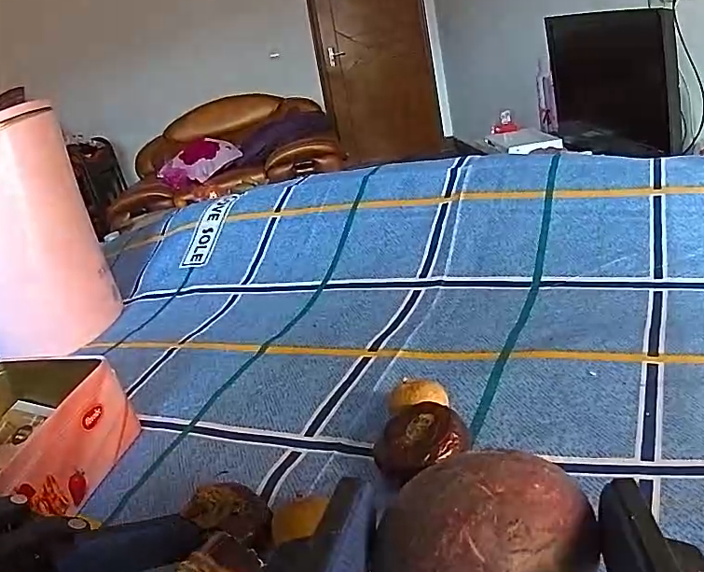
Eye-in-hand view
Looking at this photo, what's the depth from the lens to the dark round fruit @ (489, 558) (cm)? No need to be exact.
around 9 cm
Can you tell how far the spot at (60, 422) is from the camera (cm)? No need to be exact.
around 26 cm
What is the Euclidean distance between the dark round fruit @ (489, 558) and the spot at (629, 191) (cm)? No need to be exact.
around 34 cm
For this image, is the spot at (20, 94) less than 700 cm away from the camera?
yes
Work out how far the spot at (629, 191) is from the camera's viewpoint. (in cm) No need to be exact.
around 36 cm
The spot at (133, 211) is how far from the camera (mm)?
around 3431 mm
